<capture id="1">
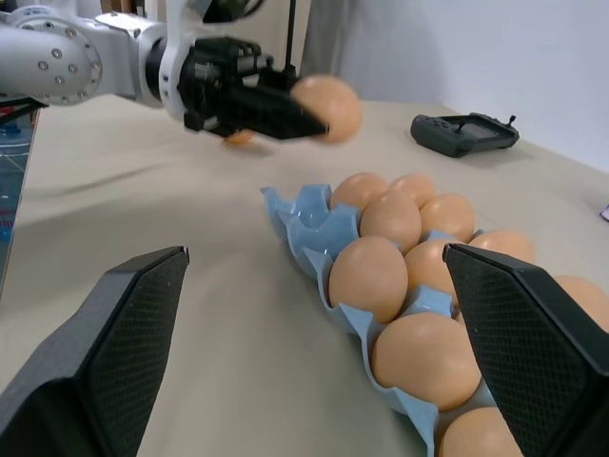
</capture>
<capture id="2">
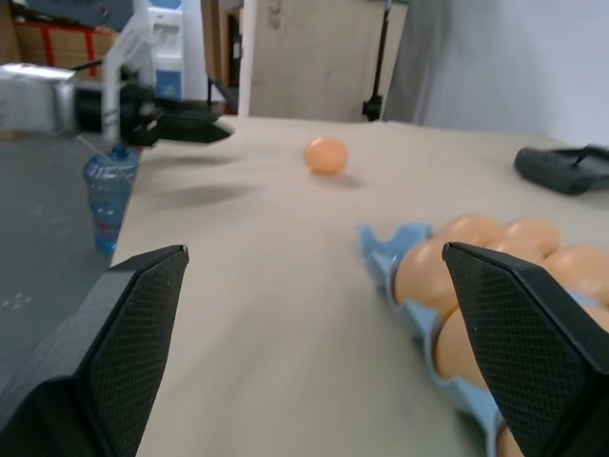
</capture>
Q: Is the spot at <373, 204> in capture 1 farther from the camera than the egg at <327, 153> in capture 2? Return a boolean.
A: false
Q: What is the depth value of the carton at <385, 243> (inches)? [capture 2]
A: 10 inches
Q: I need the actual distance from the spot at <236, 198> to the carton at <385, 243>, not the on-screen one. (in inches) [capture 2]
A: 6 inches
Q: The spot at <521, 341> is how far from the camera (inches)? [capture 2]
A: 3 inches
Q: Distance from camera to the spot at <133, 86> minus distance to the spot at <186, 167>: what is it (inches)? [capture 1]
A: -4 inches
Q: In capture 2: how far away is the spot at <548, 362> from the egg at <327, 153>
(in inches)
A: 14 inches
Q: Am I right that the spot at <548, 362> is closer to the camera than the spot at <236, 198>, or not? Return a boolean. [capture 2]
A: true
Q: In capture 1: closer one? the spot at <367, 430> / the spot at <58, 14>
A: the spot at <367, 430>
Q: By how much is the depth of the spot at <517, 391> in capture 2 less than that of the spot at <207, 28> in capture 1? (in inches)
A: 7 inches
